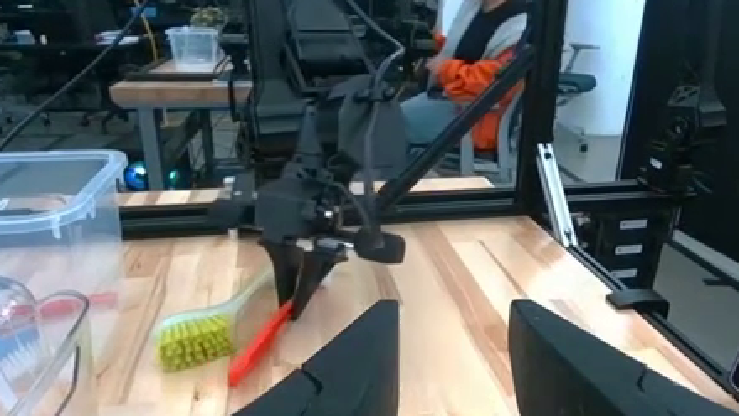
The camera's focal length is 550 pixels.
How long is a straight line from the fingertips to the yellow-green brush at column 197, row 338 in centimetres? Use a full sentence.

Distance from the claw tips to the yellow-green brush at column 197, row 338 is estimated at 40.2 centimetres.

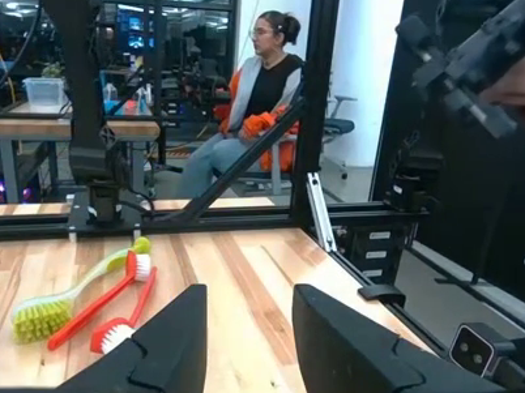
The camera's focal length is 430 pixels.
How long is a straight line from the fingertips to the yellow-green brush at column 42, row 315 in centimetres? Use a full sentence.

Distance from the claw tips to the yellow-green brush at column 42, row 315 is estimated at 41.3 centimetres.

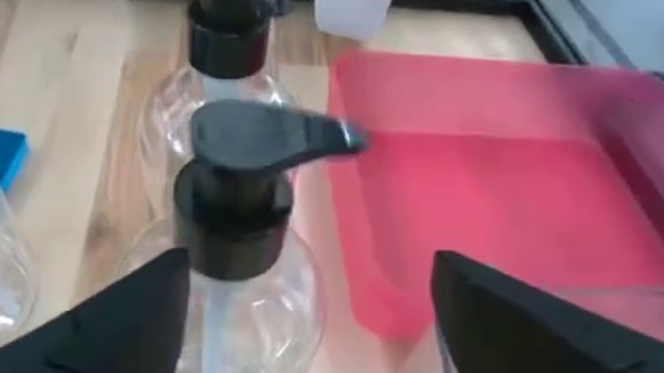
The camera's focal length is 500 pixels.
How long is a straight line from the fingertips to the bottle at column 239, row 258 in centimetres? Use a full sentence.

Distance from the claw tips to the bottle at column 239, row 258 is estimated at 3.3 centimetres.

